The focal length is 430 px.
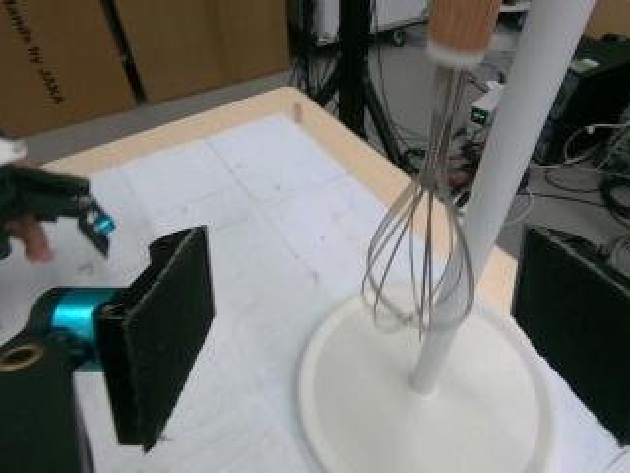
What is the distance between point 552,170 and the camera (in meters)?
1.589

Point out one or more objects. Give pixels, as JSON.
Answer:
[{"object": "whisk", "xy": [418, 257]}]

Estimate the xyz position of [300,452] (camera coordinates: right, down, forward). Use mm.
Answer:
(-12, 167, 331)

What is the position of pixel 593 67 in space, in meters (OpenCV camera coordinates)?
(0.909, -0.550, 1.379)

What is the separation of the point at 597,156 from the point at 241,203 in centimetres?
157.8

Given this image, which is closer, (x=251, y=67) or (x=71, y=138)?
(x=71, y=138)

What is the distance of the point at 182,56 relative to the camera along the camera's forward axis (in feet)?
6.276

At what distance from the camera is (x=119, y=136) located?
1.829m

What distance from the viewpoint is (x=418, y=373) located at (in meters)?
0.337

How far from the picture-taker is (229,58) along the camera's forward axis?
2.030m

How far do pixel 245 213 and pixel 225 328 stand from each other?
0.160 m

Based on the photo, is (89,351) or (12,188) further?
(12,188)

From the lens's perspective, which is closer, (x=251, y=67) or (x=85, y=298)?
(x=85, y=298)

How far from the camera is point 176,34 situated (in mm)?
1840

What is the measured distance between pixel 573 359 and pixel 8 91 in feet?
7.043

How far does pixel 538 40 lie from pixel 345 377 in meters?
0.289

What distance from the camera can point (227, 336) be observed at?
1.333 ft

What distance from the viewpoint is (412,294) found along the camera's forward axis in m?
0.418
